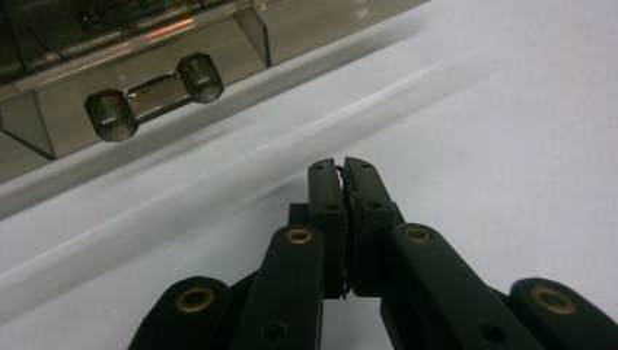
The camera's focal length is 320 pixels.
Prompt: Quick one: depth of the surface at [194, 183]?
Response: 12.5 centimetres

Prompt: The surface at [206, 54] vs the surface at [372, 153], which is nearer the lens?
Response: The surface at [206, 54]

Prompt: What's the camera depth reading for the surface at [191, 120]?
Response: 13.7 centimetres

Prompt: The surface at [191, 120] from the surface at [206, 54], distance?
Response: 5.5 centimetres

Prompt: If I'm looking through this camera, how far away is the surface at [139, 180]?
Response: 12.5 centimetres

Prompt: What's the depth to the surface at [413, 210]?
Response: 11.9 centimetres

